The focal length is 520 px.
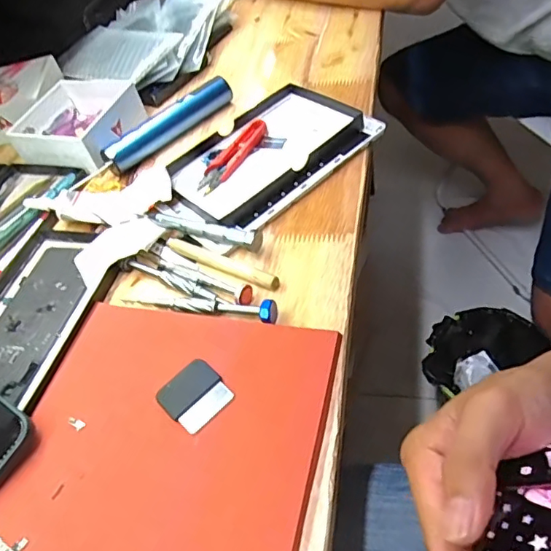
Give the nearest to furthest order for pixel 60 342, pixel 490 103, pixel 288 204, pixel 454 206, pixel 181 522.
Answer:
1. pixel 181 522
2. pixel 60 342
3. pixel 288 204
4. pixel 490 103
5. pixel 454 206

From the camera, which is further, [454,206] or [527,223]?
[454,206]

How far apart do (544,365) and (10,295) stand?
0.40 metres

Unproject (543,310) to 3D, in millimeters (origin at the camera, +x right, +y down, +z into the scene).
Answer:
(422, 55, 823)

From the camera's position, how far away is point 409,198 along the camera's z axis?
1.37 metres

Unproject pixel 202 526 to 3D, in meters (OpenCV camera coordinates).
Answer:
(-0.041, 0.141, 0.292)

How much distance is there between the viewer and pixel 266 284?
0.39m

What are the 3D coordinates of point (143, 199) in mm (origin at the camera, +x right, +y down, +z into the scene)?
(-118, -68, 466)

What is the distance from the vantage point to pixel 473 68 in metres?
0.87

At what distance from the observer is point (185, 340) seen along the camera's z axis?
368mm

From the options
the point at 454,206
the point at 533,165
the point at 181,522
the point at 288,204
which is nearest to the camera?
the point at 181,522

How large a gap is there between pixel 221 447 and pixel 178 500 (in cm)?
3.7

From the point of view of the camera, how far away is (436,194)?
1314 millimetres

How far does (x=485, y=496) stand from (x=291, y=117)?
1.302 ft

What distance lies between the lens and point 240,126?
0.52m

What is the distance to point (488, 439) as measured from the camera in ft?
0.74

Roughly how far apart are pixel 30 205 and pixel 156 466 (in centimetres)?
28.7

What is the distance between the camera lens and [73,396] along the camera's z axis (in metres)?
0.35

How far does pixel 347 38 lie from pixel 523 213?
2.483ft

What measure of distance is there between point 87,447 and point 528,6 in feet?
2.55

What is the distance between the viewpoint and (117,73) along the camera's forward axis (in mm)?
570

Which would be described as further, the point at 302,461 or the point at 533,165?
the point at 533,165

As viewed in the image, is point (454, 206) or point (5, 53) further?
point (454, 206)
